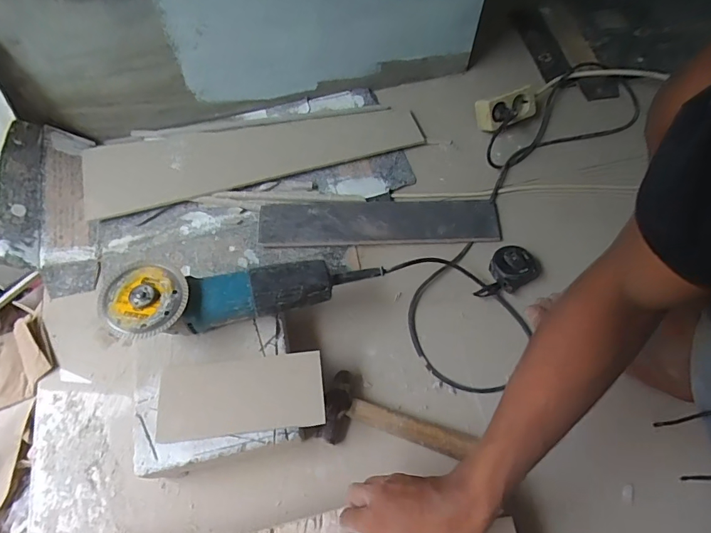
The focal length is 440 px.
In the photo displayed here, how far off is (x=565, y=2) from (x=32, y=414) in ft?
4.477

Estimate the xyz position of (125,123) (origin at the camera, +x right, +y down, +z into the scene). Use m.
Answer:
(-0.404, -0.252, 0.782)

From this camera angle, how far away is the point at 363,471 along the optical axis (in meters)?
0.573

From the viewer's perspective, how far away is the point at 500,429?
1.326ft

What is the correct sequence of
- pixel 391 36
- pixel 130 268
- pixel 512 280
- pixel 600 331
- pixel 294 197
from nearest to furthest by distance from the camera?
1. pixel 600 331
2. pixel 130 268
3. pixel 512 280
4. pixel 294 197
5. pixel 391 36

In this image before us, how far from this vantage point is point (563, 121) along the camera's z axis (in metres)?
0.876

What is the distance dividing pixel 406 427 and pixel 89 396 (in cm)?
43.9

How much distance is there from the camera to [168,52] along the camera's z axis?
0.683m

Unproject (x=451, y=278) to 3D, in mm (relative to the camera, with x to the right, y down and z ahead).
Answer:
(148, 19, 682)

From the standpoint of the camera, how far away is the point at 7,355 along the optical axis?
666mm

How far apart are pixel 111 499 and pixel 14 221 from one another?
0.432 metres

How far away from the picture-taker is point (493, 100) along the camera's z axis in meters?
0.813

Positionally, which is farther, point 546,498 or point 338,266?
point 338,266

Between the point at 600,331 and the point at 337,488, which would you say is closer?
the point at 600,331

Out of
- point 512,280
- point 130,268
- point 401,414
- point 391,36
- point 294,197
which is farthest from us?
point 391,36

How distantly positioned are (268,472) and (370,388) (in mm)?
174

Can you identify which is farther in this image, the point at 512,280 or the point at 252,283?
the point at 512,280

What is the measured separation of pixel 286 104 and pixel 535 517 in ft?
2.507

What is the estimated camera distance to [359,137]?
881mm

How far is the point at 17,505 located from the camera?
60.7 cm

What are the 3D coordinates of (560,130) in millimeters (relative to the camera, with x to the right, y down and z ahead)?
(396, -262, 857)

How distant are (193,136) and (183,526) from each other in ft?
2.071

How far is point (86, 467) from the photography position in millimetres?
580
